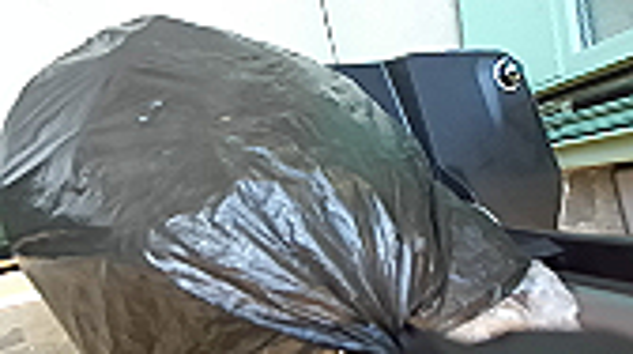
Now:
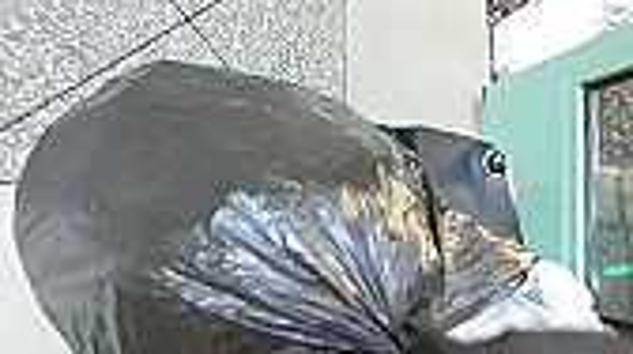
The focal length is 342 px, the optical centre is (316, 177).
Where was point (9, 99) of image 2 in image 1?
out of view
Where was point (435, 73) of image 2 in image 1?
out of view
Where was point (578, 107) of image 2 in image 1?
out of view
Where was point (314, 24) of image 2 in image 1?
out of view
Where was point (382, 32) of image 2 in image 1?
out of view
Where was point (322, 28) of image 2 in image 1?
out of view
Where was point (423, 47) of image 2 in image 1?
out of view
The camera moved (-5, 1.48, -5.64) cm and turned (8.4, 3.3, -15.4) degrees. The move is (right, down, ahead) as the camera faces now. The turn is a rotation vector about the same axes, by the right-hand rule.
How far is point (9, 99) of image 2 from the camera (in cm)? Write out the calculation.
Match in image 1: out of view, so can't triangulate
Depth by eye ≈ 65.2 cm
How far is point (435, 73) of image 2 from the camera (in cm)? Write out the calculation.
Match in image 1: out of view, so can't triangulate
Depth by eye ≈ 107.9 cm
